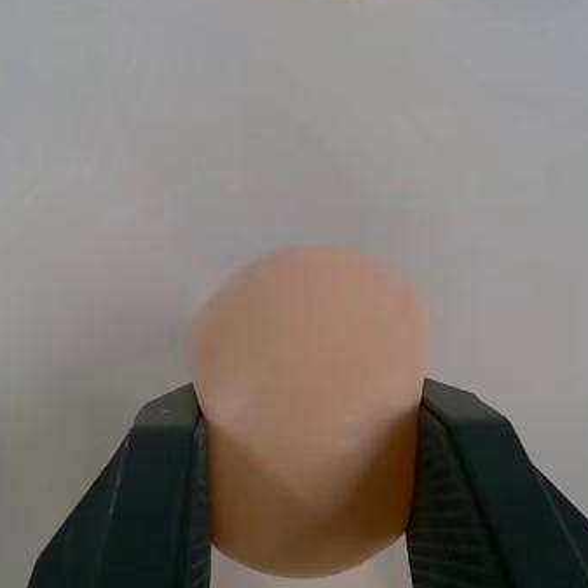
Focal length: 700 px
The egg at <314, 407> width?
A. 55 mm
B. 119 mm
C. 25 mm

C

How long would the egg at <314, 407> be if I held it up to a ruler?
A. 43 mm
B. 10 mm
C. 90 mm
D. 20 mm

A

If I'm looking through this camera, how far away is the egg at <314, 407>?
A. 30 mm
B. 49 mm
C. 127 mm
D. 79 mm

D

